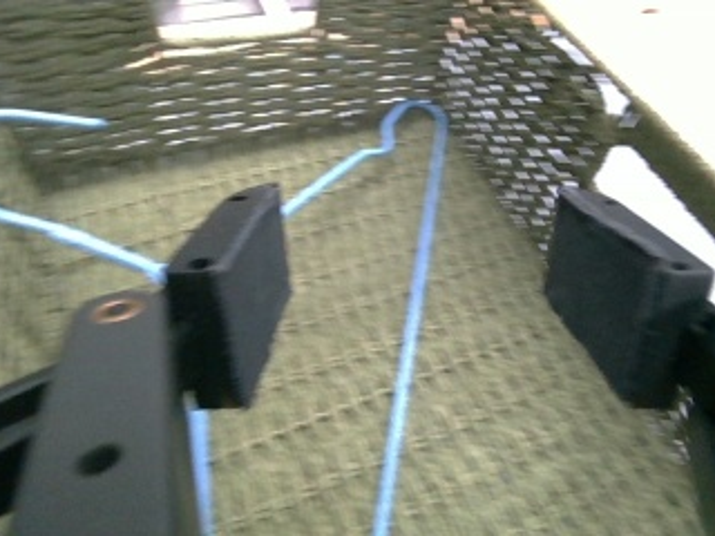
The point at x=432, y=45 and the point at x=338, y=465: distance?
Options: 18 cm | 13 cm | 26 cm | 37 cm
26 cm

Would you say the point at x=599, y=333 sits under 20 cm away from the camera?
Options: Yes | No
Yes

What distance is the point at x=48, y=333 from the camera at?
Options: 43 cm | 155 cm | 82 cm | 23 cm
23 cm

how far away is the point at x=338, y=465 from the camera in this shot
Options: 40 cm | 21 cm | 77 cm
21 cm

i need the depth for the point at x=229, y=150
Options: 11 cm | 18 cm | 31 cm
31 cm

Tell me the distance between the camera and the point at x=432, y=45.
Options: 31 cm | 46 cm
31 cm

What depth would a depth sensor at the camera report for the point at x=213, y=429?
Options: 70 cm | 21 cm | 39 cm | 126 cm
21 cm

